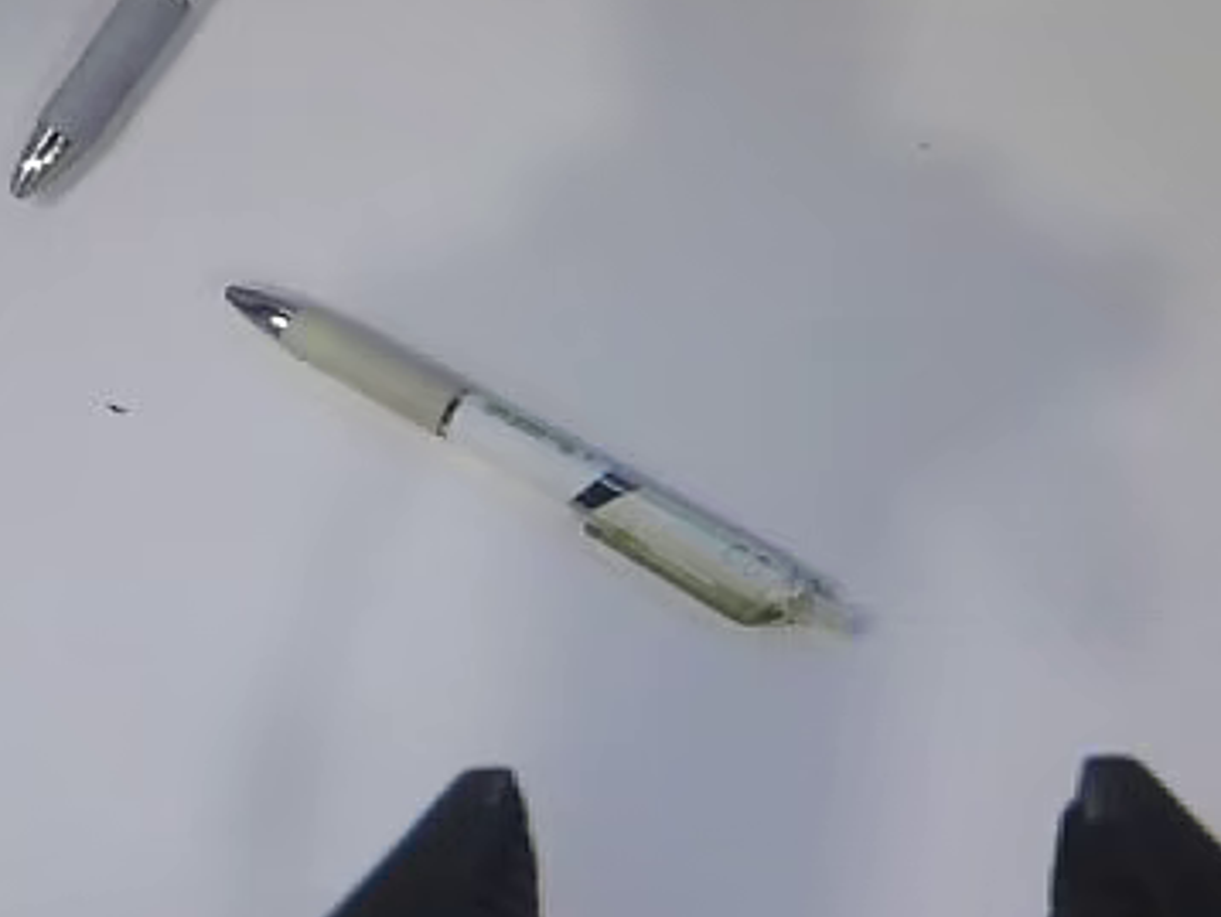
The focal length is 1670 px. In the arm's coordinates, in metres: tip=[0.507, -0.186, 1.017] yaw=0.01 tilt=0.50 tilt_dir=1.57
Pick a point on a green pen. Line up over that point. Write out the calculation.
Green pen: pixel (533, 455)
Where the gripper would land: (759, 662)
Offset right in the image ≈ -0.047 m
Offset up in the image ≈ 0.043 m
Image right, in the arm's axes = (cos(yaw), sin(yaw)) = (cos(0.01), sin(0.01)) = (1.000, 0.010)
Image up, in the arm's axes = (-sin(yaw), cos(yaw)) = (-0.010, 1.000)
Move = offset right · image right + offset up · image up = -0.047 · (1.000, 0.010) + 0.043 · (-0.010, 1.000) = (-0.047, 0.043) m
New position = tip + move = (0.507, -0.186) + (-0.047, 0.043) = (0.460, -0.143) m
Length of the move = √((-0.047)² + 0.043²) = 0.064 m
Already lined up (within 0.02 m)? 0.064 ≥ 0.02, so no
